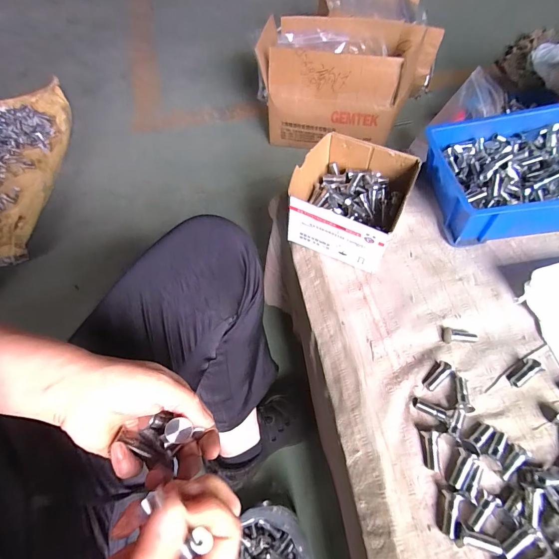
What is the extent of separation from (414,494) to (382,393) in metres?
0.09

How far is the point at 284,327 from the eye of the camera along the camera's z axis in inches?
29.14

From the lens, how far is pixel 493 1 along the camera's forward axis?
1.47m

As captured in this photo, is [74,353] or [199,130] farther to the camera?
[199,130]

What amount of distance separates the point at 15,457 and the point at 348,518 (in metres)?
0.44

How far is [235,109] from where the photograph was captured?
4.046 feet

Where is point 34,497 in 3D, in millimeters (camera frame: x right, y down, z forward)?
(-194, 172, 273)

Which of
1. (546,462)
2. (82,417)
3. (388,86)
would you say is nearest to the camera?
(82,417)

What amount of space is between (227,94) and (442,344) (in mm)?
1234

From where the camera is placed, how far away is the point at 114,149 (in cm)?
109.9

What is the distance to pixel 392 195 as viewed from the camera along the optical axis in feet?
1.61

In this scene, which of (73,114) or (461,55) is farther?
(461,55)

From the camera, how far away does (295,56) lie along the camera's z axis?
2.877 feet

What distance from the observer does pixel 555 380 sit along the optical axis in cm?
38.4

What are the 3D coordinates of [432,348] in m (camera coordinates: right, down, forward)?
(0.180, 0.082, 0.407)

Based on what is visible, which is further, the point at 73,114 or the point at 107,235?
the point at 73,114

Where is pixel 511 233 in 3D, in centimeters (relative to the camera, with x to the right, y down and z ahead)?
(31.5, -6.3, 46.8)

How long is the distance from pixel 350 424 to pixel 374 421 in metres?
0.03

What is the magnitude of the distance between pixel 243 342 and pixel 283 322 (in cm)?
31.5

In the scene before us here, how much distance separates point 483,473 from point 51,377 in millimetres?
390

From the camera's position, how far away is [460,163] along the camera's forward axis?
1.634ft

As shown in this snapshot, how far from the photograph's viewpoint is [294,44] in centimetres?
95.1

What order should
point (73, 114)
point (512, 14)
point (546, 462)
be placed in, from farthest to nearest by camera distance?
point (512, 14), point (73, 114), point (546, 462)
